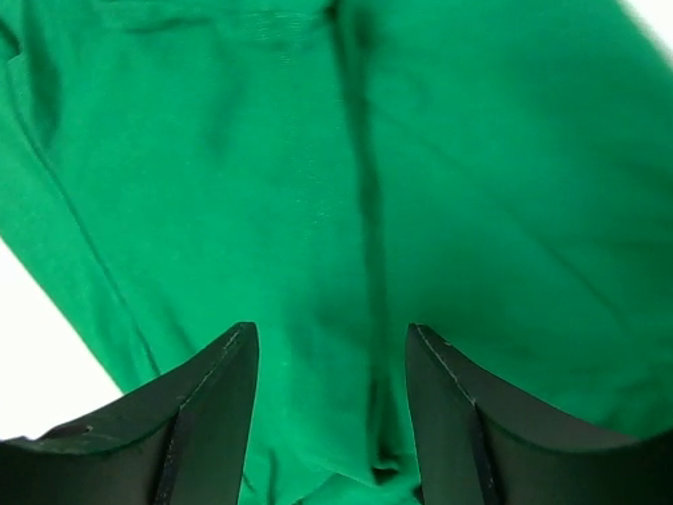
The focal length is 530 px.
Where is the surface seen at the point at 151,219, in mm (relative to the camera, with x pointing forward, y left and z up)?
(192, 68, 12)

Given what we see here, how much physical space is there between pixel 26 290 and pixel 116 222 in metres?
0.09

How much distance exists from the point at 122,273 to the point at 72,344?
0.244 feet

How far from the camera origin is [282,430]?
0.668 ft

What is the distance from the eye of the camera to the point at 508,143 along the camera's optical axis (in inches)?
5.06

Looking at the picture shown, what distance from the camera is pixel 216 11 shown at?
130mm

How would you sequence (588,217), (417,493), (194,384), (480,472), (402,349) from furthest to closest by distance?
(417,493)
(402,349)
(588,217)
(194,384)
(480,472)

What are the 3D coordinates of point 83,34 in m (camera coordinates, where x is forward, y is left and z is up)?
(0.169, 0.082, 0.071)

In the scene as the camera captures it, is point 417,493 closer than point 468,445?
No

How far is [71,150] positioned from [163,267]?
0.179 ft

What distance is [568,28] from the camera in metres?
0.12

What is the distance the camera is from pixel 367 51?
13.3cm

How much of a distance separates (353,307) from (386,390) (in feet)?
0.11

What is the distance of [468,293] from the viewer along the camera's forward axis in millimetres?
149

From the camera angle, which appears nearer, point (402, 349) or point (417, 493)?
point (402, 349)

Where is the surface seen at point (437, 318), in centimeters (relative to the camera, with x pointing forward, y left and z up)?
(15.6, -3.0, -2.0)

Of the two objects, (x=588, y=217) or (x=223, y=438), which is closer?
(x=223, y=438)

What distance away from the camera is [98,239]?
20.8cm

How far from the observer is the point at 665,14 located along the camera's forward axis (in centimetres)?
10.9

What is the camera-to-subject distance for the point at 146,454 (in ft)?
0.21

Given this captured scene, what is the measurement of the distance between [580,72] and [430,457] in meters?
0.09

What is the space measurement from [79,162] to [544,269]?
0.539ft

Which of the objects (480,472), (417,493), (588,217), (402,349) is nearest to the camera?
(480,472)
